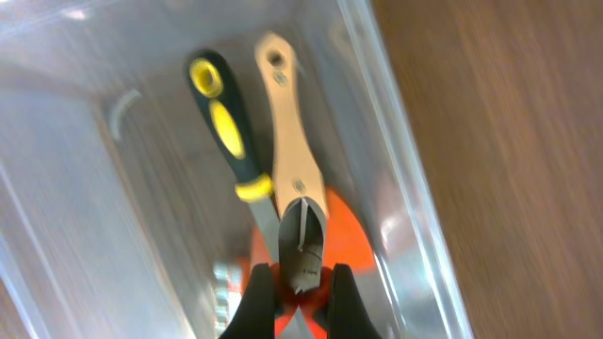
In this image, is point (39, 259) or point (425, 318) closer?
point (39, 259)

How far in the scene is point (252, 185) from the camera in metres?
0.214

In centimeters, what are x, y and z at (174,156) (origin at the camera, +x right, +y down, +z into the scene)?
(-9.3, -0.9, 22.9)

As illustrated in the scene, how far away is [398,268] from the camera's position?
0.252m

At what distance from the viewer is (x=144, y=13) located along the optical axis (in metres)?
0.220

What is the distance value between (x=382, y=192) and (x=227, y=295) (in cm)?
14.1

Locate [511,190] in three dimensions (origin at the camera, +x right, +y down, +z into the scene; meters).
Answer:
(0.179, 0.019, 0.256)

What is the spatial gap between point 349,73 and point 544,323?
0.911 ft

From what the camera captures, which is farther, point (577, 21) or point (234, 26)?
point (577, 21)

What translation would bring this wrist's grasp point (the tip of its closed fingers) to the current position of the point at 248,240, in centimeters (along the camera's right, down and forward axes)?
(-3.9, 2.2, 14.4)

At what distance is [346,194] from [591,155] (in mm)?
217

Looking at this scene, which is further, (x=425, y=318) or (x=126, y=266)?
(x=425, y=318)

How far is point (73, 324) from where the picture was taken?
9.13 inches

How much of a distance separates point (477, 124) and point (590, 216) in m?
0.134

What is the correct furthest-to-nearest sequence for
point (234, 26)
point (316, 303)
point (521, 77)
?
point (521, 77)
point (234, 26)
point (316, 303)

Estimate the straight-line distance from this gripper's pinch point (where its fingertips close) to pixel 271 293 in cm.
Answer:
2.3

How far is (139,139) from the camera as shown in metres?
0.226

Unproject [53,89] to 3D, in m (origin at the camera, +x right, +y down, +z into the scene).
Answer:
(-0.177, -0.057, 0.218)

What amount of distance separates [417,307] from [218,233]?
0.582ft

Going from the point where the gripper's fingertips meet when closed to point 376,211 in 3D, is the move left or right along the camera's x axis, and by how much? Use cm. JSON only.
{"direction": "right", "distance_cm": 6.2}

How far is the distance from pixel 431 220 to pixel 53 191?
0.293 metres

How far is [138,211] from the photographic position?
230mm

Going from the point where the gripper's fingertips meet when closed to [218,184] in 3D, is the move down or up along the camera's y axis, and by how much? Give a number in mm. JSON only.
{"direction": "up", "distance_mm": 23}

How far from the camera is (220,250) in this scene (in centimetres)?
23.8

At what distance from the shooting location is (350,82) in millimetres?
237

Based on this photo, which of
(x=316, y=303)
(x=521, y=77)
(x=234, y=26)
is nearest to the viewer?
(x=316, y=303)

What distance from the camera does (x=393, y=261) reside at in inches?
9.87
